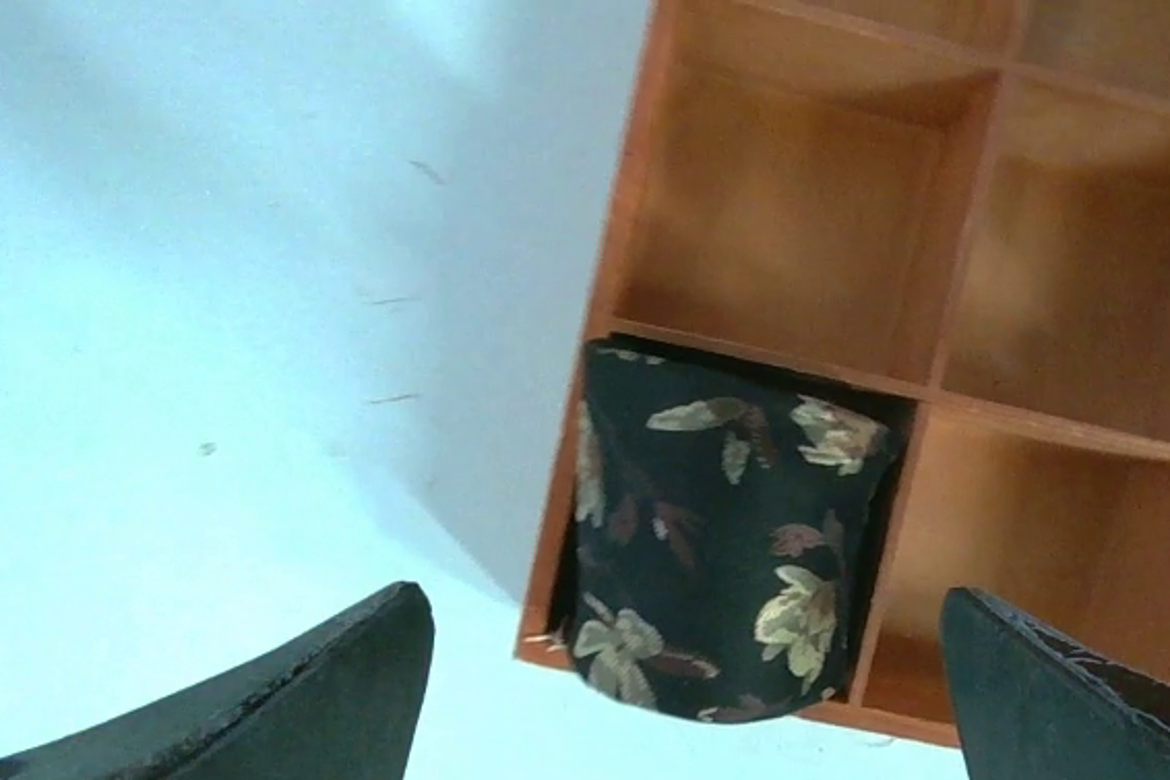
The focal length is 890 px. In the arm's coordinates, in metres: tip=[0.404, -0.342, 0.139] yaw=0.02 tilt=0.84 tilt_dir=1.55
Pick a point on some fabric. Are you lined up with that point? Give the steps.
Fabric: at (732, 470)
Going straight down, the gripper lands at: (672, 578)
Gap right in the picture ≈ 0.012 m
Gap up in the picture ≈ 0.022 m
Picture right, in the arm's axes = (cos(yaw), sin(yaw)) = (cos(0.02), sin(0.02)) = (1.000, 0.020)
Picture up, in the arm's axes = (-sin(yaw), cos(yaw)) = (-0.020, 1.000)
Move = gap right · picture right + gap up · picture up = 0.012 · (1.000, 0.020) + 0.022 · (-0.020, 1.000) = (0.012, 0.022) m
Goal = tip + move = (0.404, -0.342) + (0.012, 0.022) = (0.416, -0.320) m
Distance to move = √(0.012² + 0.022²) = 0.025 m
Lined up (within 0.02 m)? 0.025 ≥ 0.02, so no
